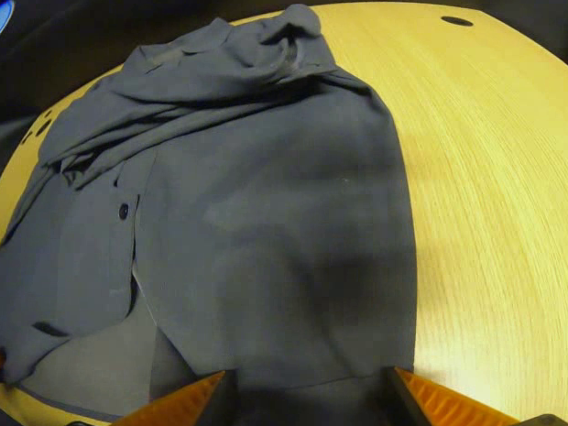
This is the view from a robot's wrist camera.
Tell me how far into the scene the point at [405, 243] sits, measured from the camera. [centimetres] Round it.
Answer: The camera sees the point at [405, 243] at a depth of 15 centimetres.
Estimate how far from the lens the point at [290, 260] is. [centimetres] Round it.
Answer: The point at [290, 260] appears at a camera distance of 16 centimetres.
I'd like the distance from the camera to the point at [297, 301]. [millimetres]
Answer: The z-distance from the camera to the point at [297, 301] is 146 millimetres.
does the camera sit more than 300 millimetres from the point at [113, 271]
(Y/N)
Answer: N
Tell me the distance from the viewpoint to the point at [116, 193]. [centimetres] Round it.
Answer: The camera sees the point at [116, 193] at a depth of 23 centimetres.
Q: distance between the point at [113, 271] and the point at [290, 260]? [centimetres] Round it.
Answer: The straight-line distance between the point at [113, 271] and the point at [290, 260] is 13 centimetres.
